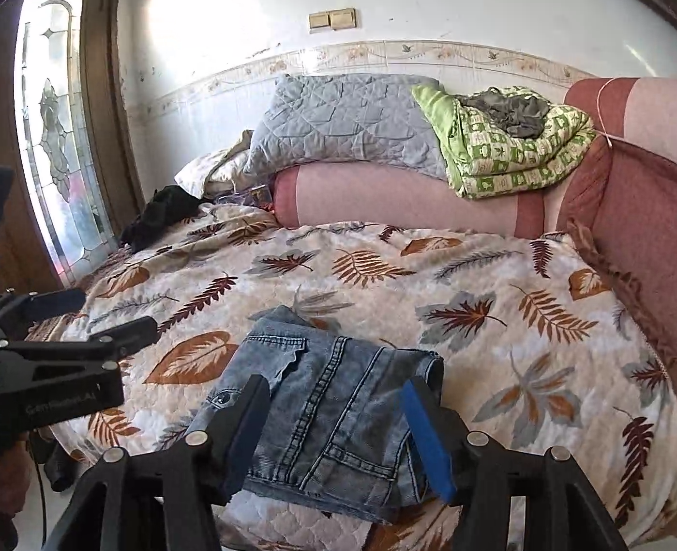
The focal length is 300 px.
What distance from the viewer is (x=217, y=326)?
0.465 meters

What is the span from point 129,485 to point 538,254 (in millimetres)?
795

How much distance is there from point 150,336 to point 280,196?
0.783 metres

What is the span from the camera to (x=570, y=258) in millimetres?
574

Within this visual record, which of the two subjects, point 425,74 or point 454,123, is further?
point 425,74

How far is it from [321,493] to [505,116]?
87.6cm

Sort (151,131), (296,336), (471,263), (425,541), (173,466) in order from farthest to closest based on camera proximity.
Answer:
(151,131)
(471,263)
(296,336)
(425,541)
(173,466)

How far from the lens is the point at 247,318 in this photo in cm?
48.2

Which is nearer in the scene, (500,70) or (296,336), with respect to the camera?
(296,336)

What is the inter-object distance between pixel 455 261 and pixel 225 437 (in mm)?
601

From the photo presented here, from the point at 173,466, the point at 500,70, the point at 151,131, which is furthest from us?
the point at 151,131

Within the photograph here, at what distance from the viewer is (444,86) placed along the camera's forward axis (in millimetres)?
827

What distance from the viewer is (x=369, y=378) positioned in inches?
11.37

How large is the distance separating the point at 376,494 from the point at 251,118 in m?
1.242

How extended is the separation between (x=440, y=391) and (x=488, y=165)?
0.536 m

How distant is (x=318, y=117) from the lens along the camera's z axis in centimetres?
78.0

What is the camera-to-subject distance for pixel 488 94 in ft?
2.242

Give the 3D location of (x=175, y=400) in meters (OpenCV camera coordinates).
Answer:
(-0.215, 0.159, 0.324)

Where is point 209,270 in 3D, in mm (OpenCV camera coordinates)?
(-292, -16, 631)

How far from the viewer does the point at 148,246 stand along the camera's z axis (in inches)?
32.38

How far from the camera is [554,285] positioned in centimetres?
49.1

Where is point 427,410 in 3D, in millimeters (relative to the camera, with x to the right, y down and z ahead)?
(32, 47, 94)

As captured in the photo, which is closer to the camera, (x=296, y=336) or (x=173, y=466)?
(x=173, y=466)
